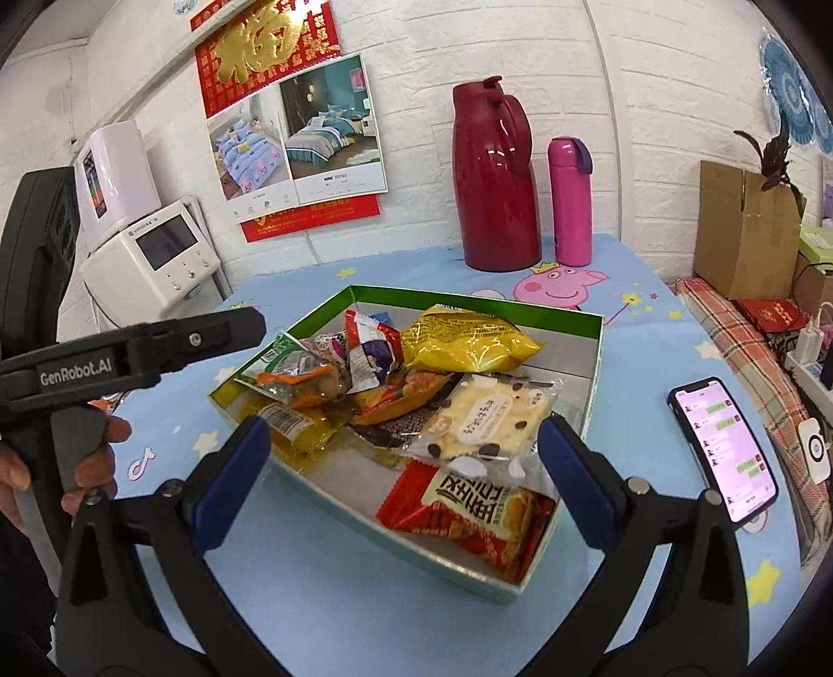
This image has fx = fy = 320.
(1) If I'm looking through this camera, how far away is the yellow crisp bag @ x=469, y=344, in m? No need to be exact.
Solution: roughly 0.21 metres
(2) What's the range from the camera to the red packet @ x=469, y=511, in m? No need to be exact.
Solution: roughly 0.15 metres
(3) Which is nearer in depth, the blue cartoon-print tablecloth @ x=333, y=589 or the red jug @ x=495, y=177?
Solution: the blue cartoon-print tablecloth
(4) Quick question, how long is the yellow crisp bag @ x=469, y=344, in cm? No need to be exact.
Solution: roughly 10 centimetres
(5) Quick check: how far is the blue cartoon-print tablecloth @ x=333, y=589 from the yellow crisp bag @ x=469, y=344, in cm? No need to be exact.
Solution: roughly 19 centimetres
